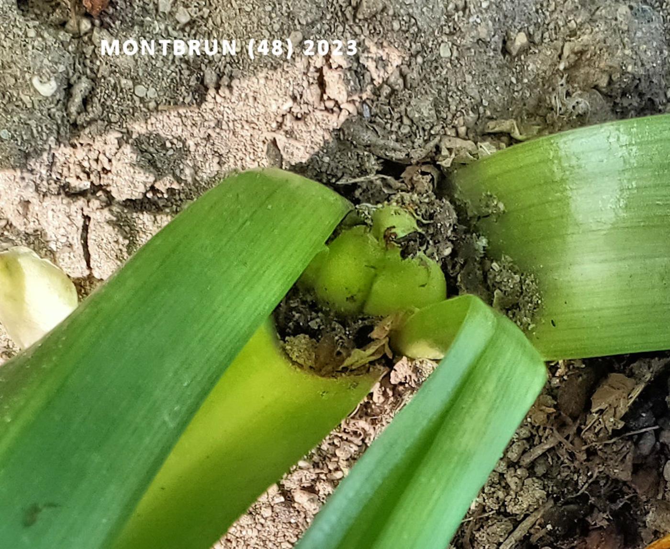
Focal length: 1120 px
**Question:** Is distance camera to point column 47, row 217 smaller than 100 millimeters? Reply YES or NO.
**Answer:** NO.

**Question:** How far are the green seed capsule near column 348, row 270 and point column 173, row 128 from each other in millimeters?
**Answer:** 40 millimeters.

**Question:** Give the 3D distance separating the dry leaf fragment near column 613, row 399 and point column 188, row 254. Give it in millimeters.
**Answer:** 80 millimeters.

**Question:** What depth would a depth sensor at the camera report for the dry leaf fragment near column 613, row 399 in millimeters?
**Answer:** 180 millimeters.

**Question:** What distance is the green seed capsule near column 348, row 270 from the camera at in millimeters?
**Answer:** 165 millimeters.

